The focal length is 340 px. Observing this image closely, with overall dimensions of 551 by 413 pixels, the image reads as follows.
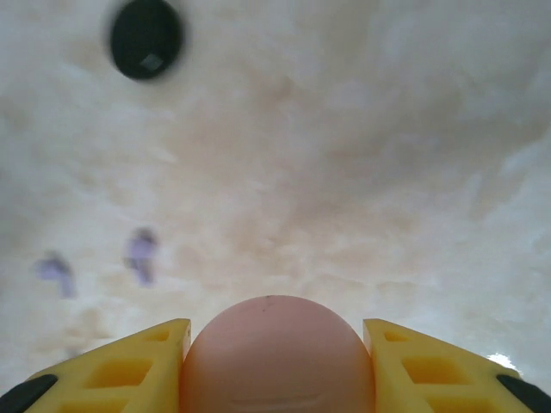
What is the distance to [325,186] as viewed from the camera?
0.587 ft

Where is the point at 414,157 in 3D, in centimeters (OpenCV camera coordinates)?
(6.7, -2.5, 16.3)

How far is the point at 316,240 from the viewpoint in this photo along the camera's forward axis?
0.600ft

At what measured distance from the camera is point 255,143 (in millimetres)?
191

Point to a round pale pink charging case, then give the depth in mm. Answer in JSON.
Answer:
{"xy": [277, 357], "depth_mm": 72}

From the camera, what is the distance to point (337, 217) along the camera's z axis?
0.178 m

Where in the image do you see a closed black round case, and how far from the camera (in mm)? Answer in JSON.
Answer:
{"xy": [145, 38], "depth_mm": 189}

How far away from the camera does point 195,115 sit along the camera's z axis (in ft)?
0.667

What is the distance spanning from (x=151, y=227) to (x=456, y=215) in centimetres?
17.7

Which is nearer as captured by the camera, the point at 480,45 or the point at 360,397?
the point at 360,397

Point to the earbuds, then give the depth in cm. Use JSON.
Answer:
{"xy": [54, 271], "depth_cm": 24.4}

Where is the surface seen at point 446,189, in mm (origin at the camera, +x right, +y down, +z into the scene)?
(81, -10, 159)

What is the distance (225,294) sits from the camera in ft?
0.671

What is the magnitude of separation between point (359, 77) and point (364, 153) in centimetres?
3.8

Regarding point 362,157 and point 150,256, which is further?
point 150,256

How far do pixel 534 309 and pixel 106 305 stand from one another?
25.3 cm

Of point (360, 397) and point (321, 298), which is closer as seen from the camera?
point (360, 397)

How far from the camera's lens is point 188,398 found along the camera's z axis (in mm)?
73

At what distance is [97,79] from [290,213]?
162 mm

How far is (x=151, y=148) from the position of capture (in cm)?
21.6
